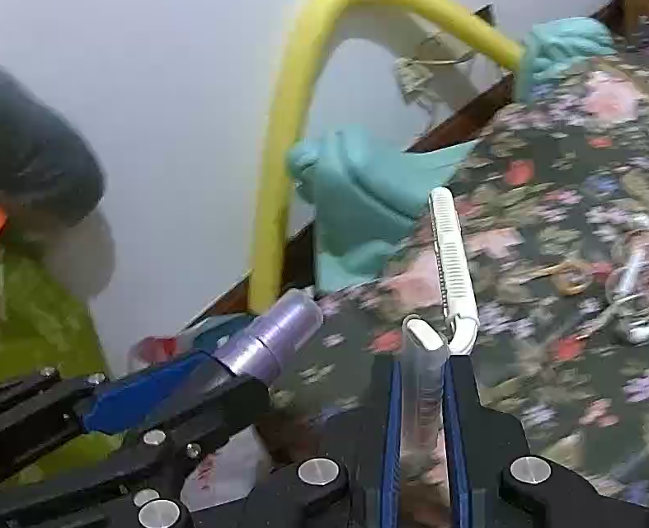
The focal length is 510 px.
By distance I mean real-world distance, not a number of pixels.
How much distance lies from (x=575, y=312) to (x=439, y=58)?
35.23 inches

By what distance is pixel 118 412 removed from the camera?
16.7 centimetres

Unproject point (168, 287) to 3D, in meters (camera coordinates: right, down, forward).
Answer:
(-0.308, 0.047, 0.971)

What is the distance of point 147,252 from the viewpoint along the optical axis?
0.91m

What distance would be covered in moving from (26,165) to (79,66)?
214mm

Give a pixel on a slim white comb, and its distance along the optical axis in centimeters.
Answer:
(454, 263), 14.3 centimeters

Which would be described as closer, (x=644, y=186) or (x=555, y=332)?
(x=555, y=332)

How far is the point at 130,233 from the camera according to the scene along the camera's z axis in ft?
2.87

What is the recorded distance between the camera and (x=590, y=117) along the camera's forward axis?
0.40m

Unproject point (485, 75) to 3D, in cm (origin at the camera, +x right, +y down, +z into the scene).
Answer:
(38.6, -46.7, 115.0)

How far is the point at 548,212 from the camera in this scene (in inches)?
13.51

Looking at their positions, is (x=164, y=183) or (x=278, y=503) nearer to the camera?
(x=278, y=503)

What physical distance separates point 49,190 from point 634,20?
1.62m

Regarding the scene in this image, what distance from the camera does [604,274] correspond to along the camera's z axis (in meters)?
0.30

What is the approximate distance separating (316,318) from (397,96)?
0.94 m

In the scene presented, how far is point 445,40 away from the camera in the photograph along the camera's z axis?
102.6 cm

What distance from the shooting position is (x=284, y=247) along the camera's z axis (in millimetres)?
1024

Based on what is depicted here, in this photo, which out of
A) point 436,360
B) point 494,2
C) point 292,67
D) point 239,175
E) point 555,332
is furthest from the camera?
point 494,2
